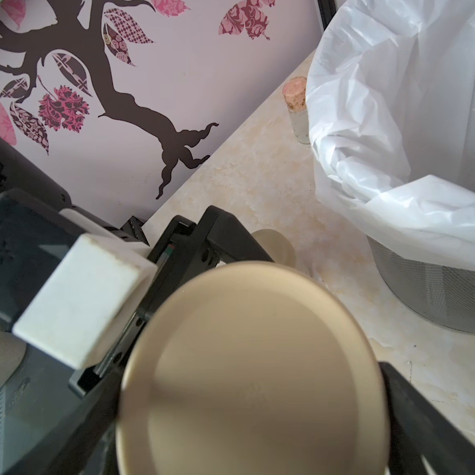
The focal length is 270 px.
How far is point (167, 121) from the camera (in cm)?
66.4
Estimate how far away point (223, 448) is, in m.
0.077
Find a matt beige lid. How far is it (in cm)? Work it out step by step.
Pixel: (253, 391)
Opposite edges: (125, 370), (379, 370)
Size in pixels = 379 - 125 = 254 px
Physical size ≈ 7.6 cm
Depth = focal length * physical size / size in pixels = 270 * 7.6 / 254 = 8.1 cm
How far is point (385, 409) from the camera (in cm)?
7.8
